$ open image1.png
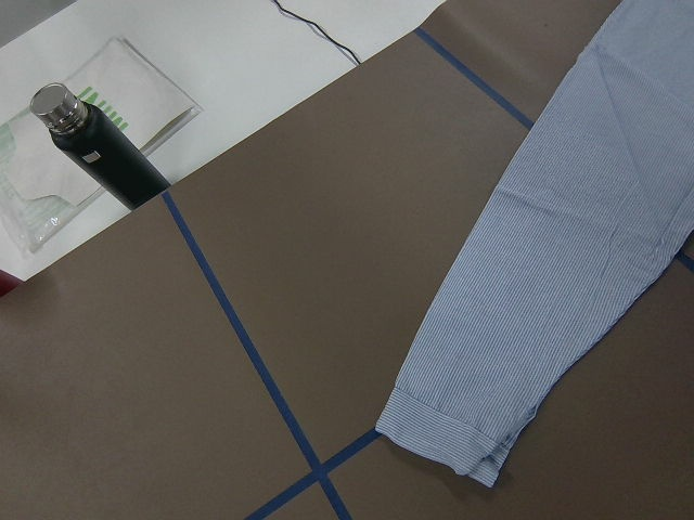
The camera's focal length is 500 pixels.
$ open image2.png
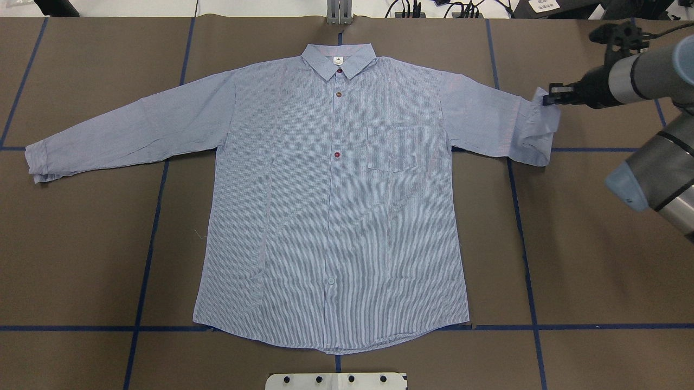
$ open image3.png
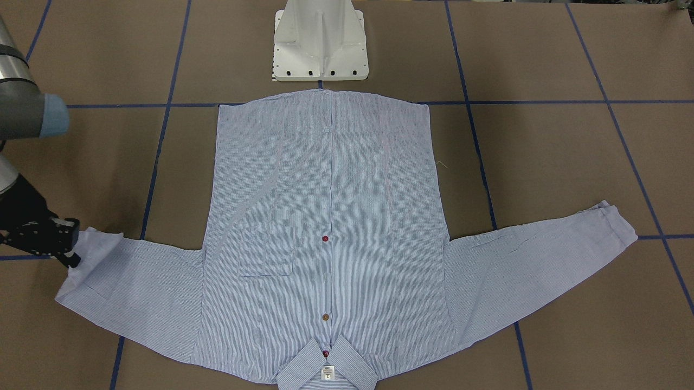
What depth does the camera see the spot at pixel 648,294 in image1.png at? roughly 481 mm
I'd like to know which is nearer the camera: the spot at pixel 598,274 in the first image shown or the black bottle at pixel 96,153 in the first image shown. the spot at pixel 598,274 in the first image shown
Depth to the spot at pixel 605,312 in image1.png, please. roughly 480 mm
